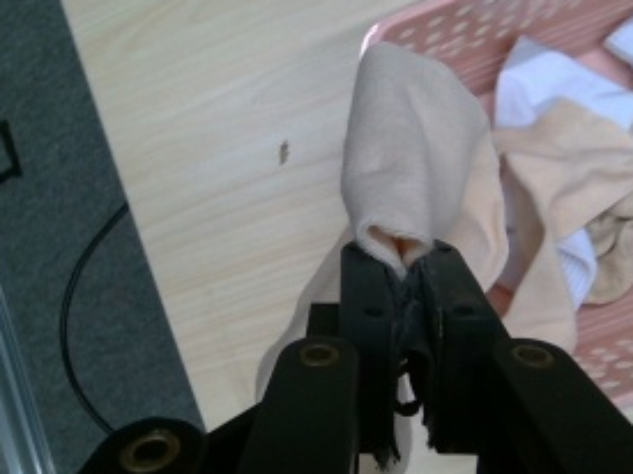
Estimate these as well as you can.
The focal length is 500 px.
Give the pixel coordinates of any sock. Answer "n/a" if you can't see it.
(x=417, y=173)
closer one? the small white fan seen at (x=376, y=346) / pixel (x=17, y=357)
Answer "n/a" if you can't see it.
n/a
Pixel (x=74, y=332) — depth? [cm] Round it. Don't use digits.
One hundred three centimetres.
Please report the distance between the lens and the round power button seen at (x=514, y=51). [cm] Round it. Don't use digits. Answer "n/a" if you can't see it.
n/a
